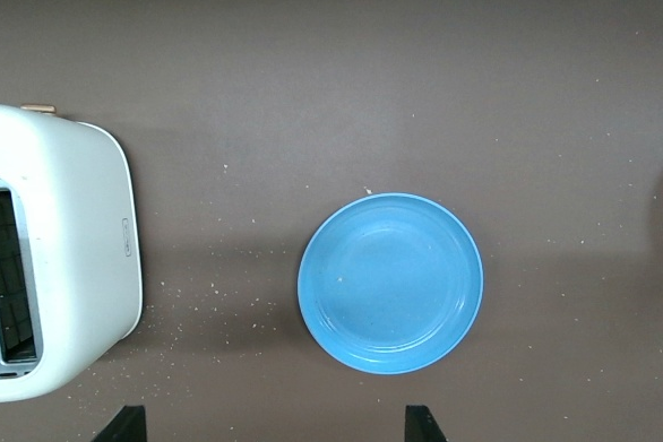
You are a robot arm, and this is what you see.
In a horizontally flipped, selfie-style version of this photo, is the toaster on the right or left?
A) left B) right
B) right
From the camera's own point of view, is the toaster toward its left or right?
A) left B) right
A) left
